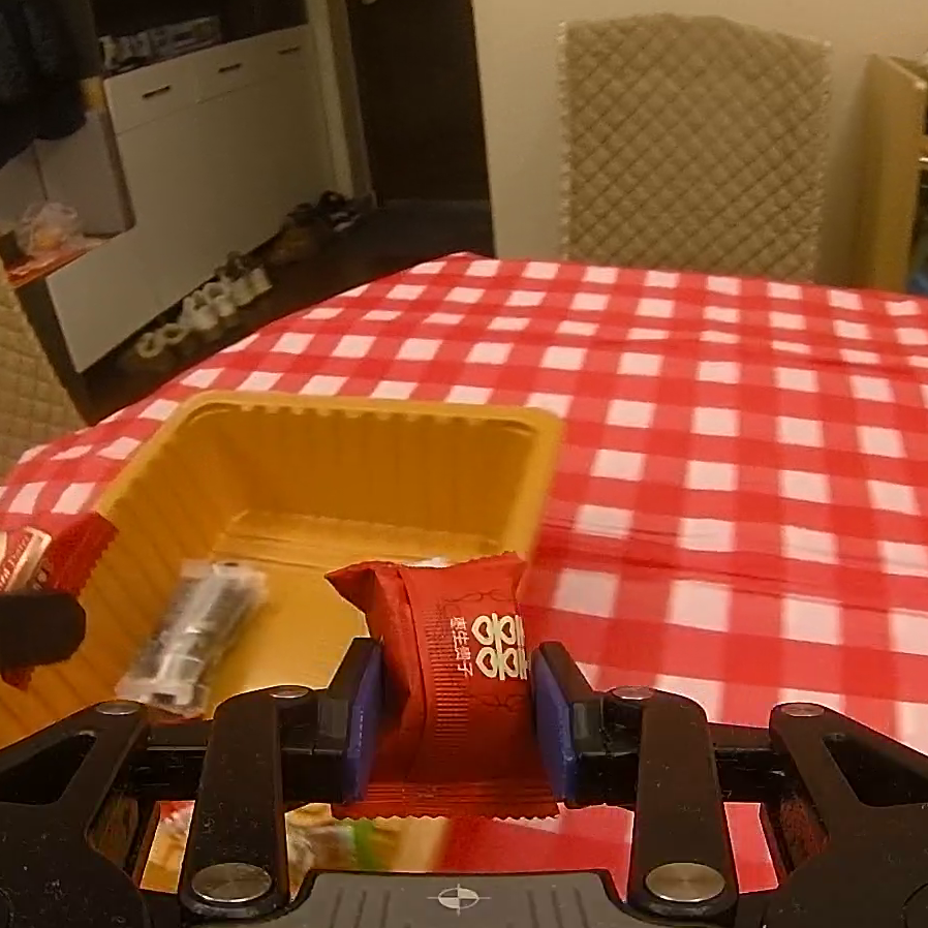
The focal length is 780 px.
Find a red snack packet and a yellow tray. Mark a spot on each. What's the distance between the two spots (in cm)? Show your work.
Red snack packet: pixel (461, 750), depth ≈ 12.8 cm
Yellow tray: pixel (301, 489), depth ≈ 43.3 cm
Difference in the image plane ≈ 9.7 cm
Depth difference = 43.3 - 12.8 = 30.5 cm
Straight-line distance = √(difference in the image plane² + depth difference²) = √(9.7² + 30.5²) = 32.0 cm
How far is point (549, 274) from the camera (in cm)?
68.8
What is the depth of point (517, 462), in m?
0.386
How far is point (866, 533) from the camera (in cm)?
38.0
